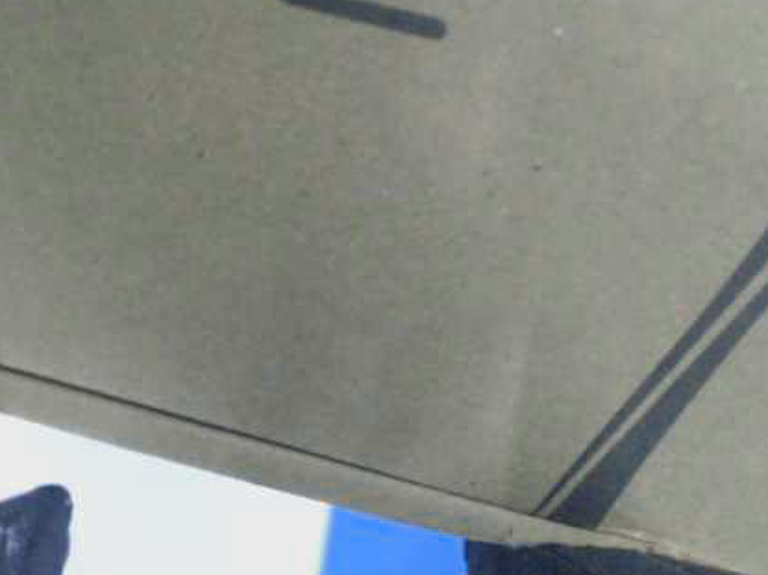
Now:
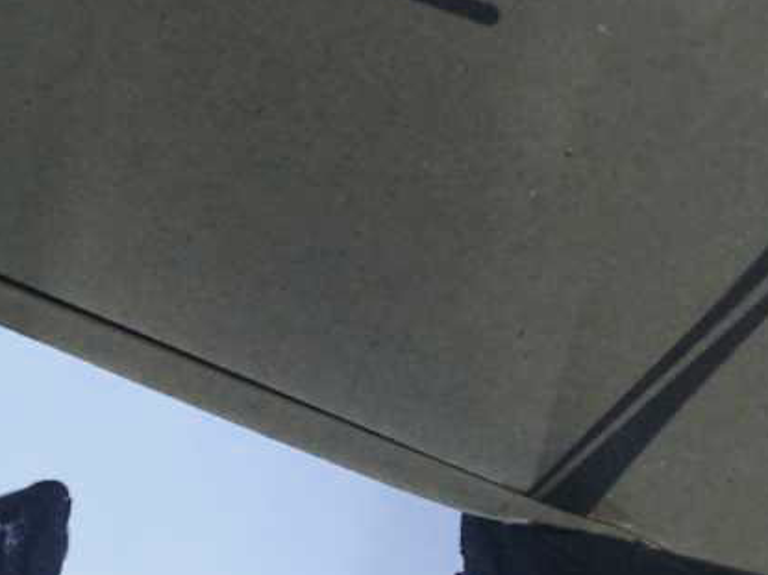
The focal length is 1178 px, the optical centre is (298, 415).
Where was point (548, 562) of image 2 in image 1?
on the gripper
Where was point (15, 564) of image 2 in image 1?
on the gripper
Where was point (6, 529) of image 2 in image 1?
on the gripper
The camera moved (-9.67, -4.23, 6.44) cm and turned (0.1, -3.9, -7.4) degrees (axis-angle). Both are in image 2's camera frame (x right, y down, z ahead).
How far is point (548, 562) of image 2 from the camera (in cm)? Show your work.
Match in image 1: it moves with the camera, so can't triangulate
Depth by eye ≈ 12.7 cm
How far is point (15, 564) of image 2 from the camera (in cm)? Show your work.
Match in image 1: it moves with the camera, so can't triangulate
Depth by eye ≈ 14.3 cm
